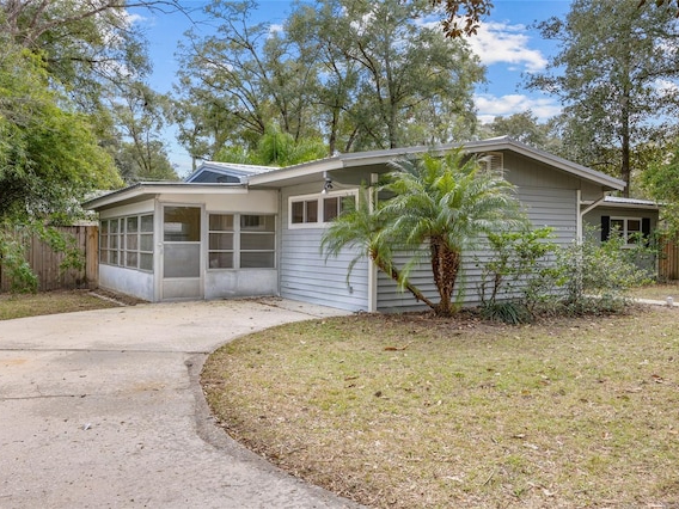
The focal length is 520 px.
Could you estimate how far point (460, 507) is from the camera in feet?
8.32

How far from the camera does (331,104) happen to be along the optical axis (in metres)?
25.9

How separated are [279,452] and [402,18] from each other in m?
24.3

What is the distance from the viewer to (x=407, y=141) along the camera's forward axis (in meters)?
25.8

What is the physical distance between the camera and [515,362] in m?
5.42

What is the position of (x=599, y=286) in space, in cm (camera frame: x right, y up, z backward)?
(442, -54, -882)

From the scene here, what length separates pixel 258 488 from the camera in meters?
2.75

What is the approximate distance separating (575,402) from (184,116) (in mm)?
27519

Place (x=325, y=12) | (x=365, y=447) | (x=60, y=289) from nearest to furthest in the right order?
(x=365, y=447), (x=60, y=289), (x=325, y=12)

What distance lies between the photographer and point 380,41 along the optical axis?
24.4 meters

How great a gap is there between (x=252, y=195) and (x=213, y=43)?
19.0 metres

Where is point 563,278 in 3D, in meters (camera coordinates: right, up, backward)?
(3.61, -0.40, -8.37)

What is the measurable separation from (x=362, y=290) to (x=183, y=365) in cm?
415

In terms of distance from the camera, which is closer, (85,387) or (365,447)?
(365,447)

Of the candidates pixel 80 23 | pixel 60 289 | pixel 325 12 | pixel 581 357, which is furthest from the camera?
pixel 325 12

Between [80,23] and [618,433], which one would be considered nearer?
[618,433]

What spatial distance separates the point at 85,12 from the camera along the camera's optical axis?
1636 cm

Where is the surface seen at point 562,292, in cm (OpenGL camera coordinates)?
(388, -66, -904)

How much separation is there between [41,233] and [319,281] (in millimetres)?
7064

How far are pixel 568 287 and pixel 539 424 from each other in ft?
19.1

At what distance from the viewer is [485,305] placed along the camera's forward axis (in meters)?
8.30

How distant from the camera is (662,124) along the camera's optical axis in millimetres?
21581

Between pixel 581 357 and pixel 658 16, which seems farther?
pixel 658 16
